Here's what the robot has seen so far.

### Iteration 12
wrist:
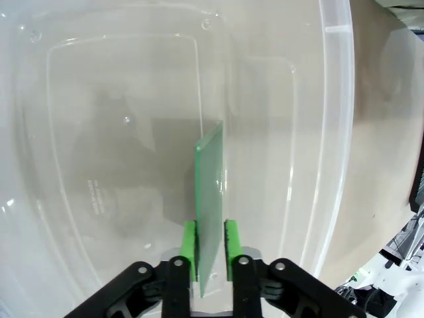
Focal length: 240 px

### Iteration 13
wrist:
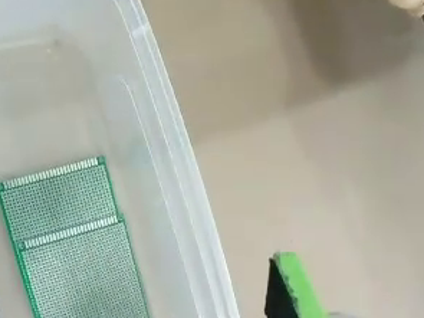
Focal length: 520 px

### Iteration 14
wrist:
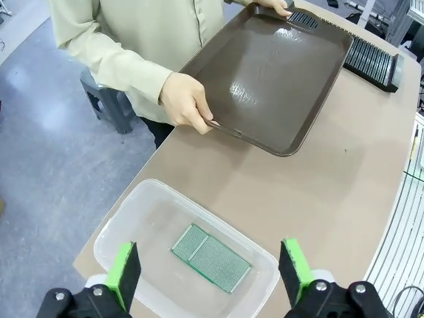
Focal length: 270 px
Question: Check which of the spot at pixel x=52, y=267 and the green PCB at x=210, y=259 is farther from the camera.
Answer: the spot at pixel x=52, y=267

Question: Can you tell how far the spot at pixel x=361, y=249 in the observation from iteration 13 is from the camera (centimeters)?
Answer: 47.0 cm

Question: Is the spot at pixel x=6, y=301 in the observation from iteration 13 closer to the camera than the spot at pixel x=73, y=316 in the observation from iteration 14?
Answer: no

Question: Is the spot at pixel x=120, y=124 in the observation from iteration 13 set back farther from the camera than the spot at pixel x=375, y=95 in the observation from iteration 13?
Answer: no

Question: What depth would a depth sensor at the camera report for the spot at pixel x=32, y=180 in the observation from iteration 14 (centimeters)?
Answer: 157.4 cm

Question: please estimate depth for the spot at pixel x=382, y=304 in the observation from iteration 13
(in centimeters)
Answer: 48.6 cm

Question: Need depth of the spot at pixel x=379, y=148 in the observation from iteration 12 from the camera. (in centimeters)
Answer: 34.4 cm

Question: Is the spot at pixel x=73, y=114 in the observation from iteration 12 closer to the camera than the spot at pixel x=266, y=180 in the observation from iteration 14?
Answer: yes

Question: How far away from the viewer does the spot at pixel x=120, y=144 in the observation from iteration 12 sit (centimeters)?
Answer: 16.6 cm

